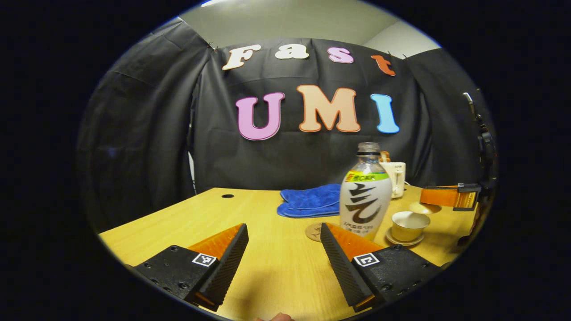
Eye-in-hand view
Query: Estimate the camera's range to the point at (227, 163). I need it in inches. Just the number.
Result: 29.9
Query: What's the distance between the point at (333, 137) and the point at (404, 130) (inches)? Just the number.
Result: 19.5
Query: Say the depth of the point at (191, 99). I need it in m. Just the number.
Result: 0.702
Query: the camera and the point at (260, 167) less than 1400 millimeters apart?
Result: Yep.
